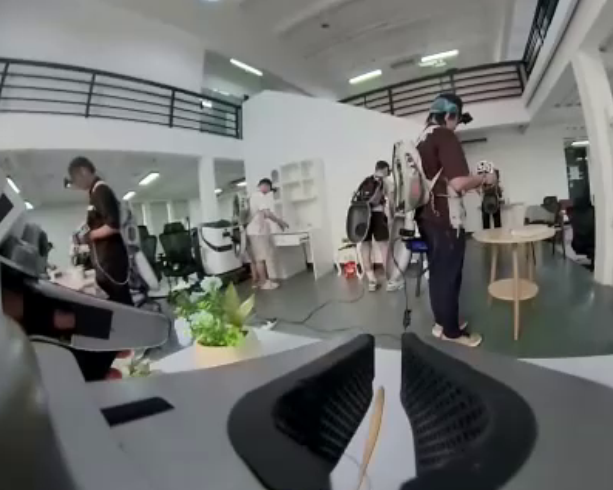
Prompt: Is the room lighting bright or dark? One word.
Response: Bright

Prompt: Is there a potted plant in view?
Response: Yes, there's one.

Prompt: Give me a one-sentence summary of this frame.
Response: A wide-angle view past black gripper fingers shows several people wearing backpack-style gear and working in a white-walled indoor space with a potted plant, a round wooden table and a railing above.

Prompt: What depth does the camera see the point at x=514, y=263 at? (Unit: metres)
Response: About 1.2 m

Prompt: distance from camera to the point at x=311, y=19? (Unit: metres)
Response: About 5.0 m

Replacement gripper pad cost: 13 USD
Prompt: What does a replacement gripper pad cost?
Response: A replacement gripper pad costs 13 USD.

